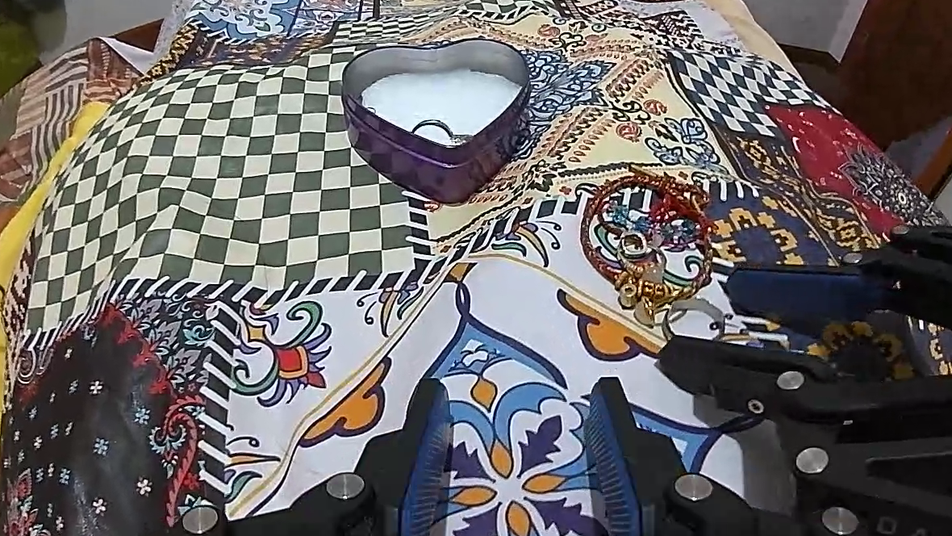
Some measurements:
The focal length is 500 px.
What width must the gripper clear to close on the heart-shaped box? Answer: It measures about 0.092m.
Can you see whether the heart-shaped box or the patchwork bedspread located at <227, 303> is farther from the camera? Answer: Farther: the heart-shaped box
